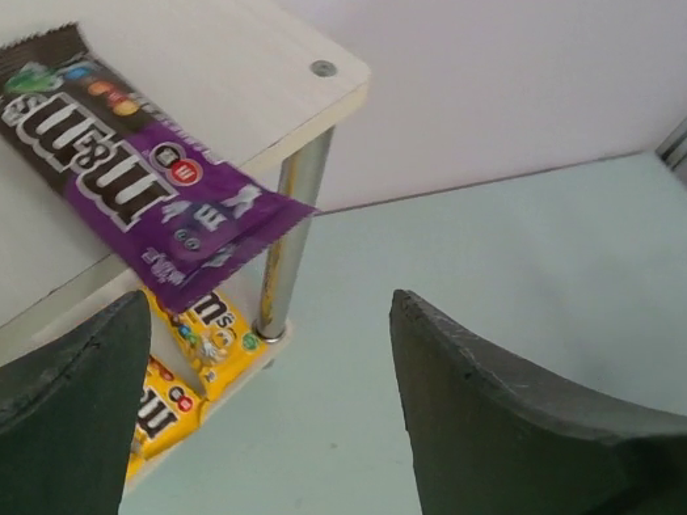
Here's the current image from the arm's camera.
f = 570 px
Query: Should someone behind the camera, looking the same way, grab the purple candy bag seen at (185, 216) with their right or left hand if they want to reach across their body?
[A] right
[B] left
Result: A
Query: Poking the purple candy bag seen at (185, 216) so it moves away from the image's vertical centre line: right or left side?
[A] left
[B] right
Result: B
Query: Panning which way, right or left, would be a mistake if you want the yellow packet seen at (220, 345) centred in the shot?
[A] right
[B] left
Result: A
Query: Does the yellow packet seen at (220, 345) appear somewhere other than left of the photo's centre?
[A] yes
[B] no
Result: B
